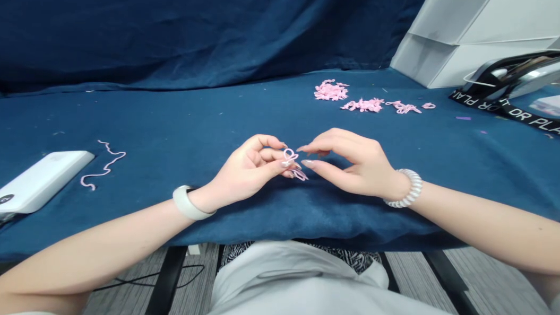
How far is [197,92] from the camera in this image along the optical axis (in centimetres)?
57.0

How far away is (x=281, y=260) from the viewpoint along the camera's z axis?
0.298m

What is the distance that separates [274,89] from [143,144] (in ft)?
1.363

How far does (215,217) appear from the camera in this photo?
0.235 metres

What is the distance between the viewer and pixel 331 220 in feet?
0.707

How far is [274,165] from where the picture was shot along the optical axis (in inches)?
7.64

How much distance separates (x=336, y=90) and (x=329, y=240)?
501 mm

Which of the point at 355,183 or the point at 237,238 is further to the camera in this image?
the point at 237,238

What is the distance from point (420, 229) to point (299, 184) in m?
0.173

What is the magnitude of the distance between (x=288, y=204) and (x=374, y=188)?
0.390 ft

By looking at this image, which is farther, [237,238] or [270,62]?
[270,62]

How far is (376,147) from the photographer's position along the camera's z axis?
162mm

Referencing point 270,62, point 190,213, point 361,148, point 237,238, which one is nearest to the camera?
point 361,148

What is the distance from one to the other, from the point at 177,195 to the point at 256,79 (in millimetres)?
601

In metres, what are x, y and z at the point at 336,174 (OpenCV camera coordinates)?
(0.059, 0.024, 0.173)

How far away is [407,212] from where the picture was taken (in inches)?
8.61

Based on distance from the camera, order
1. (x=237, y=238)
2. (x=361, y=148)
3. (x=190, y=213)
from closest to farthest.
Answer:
(x=361, y=148) < (x=190, y=213) < (x=237, y=238)

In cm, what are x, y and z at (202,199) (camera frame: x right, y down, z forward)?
(-8.5, 6.2, 18.7)

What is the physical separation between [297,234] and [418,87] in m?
0.626

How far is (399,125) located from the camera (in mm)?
362

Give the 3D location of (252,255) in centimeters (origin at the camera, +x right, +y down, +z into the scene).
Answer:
(-5.4, 26.1, 33.4)

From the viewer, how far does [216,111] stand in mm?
458
